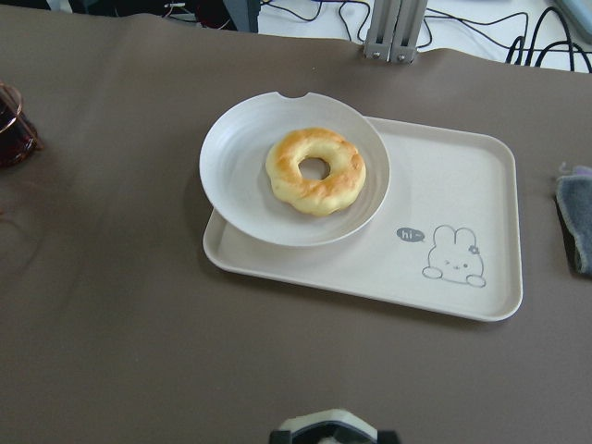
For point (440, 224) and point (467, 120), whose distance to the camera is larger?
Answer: point (467, 120)
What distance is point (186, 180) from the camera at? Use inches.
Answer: 18.6 inches
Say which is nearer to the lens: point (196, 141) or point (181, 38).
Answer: point (196, 141)
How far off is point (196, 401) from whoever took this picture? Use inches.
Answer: 14.0 inches
